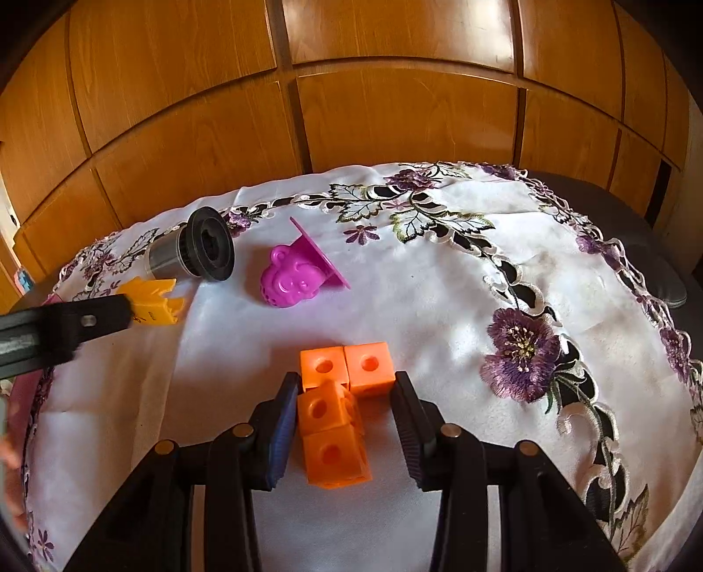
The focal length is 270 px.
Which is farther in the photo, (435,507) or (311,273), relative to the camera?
(311,273)

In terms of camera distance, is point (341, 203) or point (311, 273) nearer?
point (311, 273)

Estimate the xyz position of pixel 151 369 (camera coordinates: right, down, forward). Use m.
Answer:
(-0.124, 0.040, 0.136)

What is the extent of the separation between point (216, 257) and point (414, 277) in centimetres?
14.2

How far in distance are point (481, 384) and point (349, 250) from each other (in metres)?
0.134

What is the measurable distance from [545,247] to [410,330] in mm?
159

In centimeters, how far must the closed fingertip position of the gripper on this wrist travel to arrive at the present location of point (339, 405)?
3.4

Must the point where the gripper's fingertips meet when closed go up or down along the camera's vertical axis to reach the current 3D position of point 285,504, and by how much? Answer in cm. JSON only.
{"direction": "down", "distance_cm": 4.4}

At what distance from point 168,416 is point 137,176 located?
440 millimetres

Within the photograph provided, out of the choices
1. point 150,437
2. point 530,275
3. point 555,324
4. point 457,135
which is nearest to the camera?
point 150,437

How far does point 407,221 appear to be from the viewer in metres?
0.221

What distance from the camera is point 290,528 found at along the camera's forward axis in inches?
3.13

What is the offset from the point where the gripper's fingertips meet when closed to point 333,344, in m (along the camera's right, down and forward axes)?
(-0.008, -0.017, 0.015)

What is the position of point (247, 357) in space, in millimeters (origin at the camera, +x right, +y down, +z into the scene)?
(-55, 28, 143)

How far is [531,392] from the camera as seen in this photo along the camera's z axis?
10.7cm

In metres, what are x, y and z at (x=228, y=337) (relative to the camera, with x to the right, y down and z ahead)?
(-0.071, 0.019, 0.153)

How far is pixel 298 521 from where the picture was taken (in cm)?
8.2

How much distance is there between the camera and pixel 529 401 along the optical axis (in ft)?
0.341

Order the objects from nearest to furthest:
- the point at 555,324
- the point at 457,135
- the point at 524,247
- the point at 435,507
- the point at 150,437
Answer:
the point at 435,507
the point at 150,437
the point at 555,324
the point at 524,247
the point at 457,135

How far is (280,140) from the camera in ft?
1.118

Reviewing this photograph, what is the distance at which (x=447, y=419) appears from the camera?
0.353 feet

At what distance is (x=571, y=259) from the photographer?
17.2cm

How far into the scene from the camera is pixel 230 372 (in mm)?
136

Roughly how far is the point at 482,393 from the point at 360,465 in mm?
69

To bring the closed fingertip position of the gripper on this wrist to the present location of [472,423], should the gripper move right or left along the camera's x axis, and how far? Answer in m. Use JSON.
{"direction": "right", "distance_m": 0.056}

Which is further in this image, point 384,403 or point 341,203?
point 341,203

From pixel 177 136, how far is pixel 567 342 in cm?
51.9
